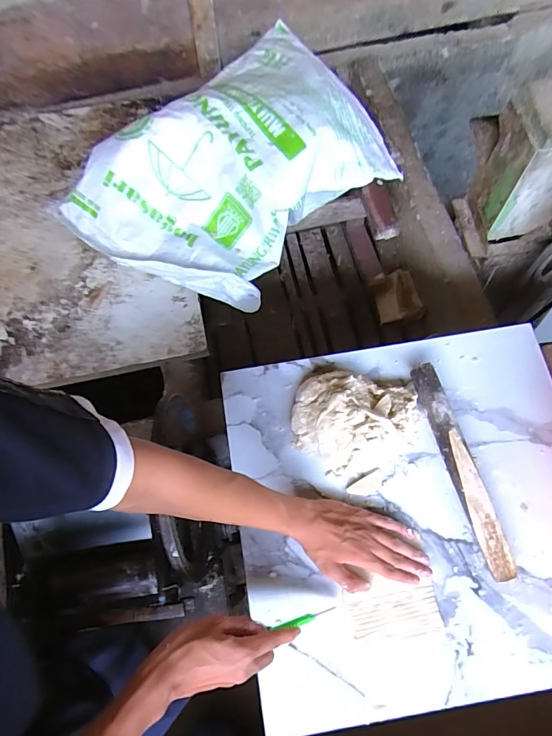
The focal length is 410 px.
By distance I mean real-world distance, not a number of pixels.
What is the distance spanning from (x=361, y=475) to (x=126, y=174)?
28.56 inches

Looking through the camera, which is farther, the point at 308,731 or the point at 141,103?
the point at 141,103

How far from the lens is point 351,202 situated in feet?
3.487

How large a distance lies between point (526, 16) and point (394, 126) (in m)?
0.698

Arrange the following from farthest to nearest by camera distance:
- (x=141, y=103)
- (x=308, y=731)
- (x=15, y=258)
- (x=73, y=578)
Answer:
(x=141, y=103) → (x=15, y=258) → (x=73, y=578) → (x=308, y=731)

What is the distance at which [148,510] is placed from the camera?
35.3cm

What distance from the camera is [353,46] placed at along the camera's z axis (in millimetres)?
1375

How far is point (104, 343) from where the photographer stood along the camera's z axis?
898 mm

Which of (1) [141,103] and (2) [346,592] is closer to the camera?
(2) [346,592]

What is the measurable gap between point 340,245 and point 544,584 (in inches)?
37.01

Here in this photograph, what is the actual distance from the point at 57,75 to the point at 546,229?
3.856ft

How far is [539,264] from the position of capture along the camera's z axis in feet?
2.882

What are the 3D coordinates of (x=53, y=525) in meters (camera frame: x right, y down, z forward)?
(-0.291, 0.218, 0.529)

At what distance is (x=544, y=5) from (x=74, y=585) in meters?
1.976

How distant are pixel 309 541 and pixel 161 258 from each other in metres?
0.646

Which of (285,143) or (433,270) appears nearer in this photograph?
(285,143)

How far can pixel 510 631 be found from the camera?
44.9 centimetres

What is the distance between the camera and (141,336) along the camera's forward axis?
35.39 inches

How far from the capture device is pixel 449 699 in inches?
16.43

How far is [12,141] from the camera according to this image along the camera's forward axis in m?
1.135

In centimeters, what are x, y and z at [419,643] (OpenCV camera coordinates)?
(18.1, 35.1, 44.8)

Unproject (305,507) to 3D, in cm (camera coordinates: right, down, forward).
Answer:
(3.9, 18.5, 49.0)

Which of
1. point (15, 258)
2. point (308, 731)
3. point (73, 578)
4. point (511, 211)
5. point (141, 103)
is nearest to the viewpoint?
point (308, 731)
